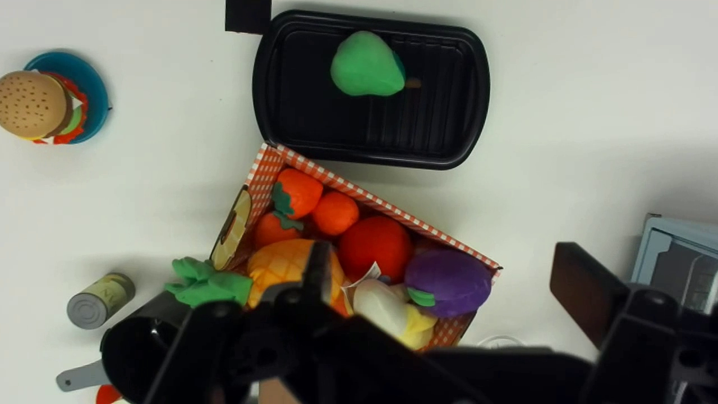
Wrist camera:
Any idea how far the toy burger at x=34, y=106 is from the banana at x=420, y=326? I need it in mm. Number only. 439
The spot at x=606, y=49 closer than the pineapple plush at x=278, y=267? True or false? False
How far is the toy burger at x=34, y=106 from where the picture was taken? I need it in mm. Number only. 407
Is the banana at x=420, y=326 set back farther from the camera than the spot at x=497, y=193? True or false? False
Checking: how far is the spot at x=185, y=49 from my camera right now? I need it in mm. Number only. 459
